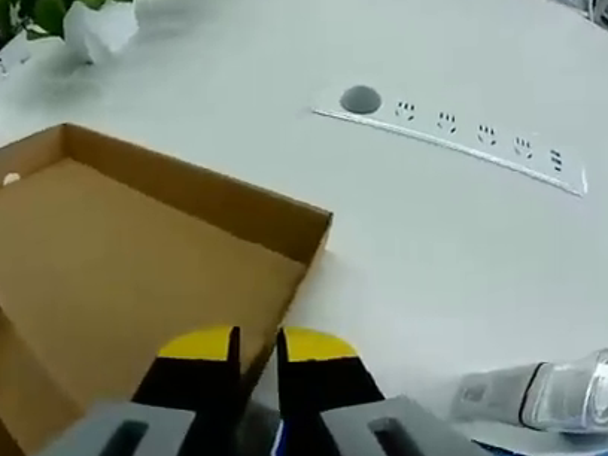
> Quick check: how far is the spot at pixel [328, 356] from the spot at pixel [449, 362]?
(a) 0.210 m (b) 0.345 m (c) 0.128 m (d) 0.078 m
(c)
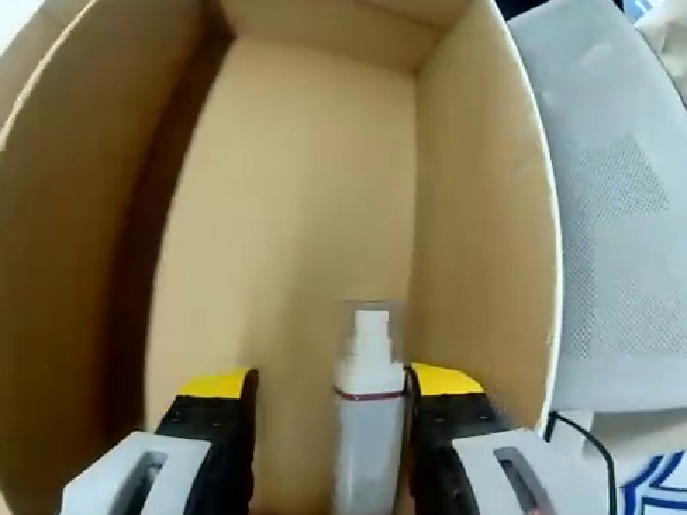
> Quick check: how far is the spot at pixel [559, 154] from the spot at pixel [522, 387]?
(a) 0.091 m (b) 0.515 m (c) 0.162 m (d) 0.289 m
(d)
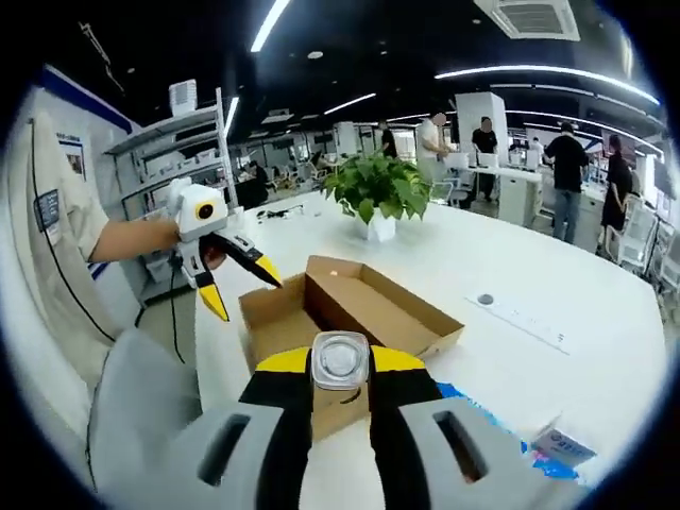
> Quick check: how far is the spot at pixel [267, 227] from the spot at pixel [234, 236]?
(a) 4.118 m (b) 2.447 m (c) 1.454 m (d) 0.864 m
(d)
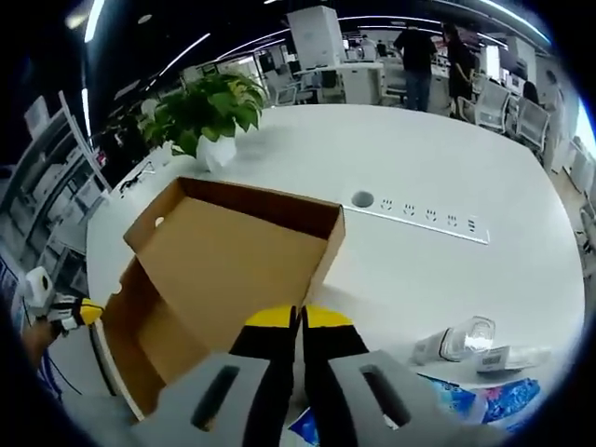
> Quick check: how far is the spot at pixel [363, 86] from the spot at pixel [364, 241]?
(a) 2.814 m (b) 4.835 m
(a)
